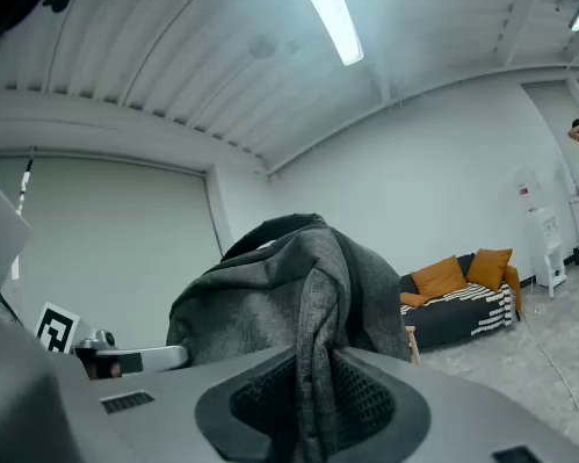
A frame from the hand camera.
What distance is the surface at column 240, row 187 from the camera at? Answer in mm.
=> 2520 mm or so.
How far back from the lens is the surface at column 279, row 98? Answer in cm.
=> About 200.0 cm.
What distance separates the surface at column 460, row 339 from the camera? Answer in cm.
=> Maybe 105.0 cm.
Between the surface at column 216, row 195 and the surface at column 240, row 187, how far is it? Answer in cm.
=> Estimated: 41.4 cm.
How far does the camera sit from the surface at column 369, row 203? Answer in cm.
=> It's roughly 237.5 cm from the lens.
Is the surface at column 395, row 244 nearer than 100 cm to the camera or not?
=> Nope.
